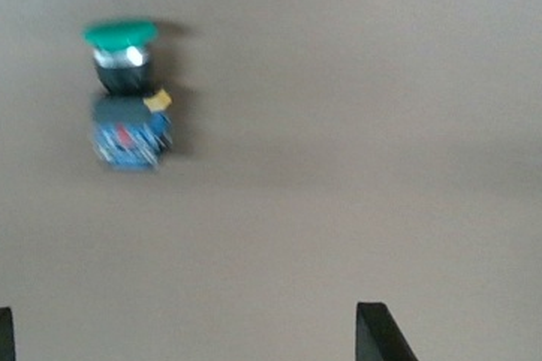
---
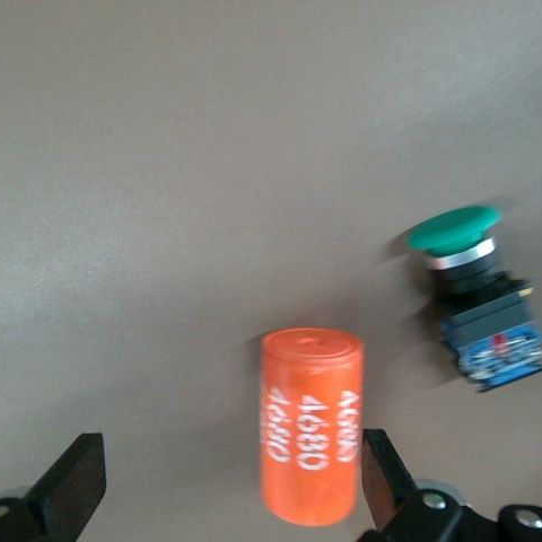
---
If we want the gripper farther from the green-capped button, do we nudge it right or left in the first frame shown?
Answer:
right
